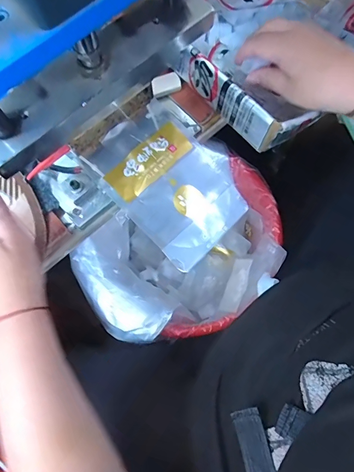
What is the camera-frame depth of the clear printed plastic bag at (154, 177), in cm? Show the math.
Opposite edges: (115, 125), (221, 238)
True size across the line of sight ≈ 16.8 cm
Size in the image = √((221 − 115)² + (238 − 125)²) = 155 px
Focal length ≈ 350 px
Depth = focal length × true size / size in the image = 350 × 16.8 / 155 = 37.9 cm
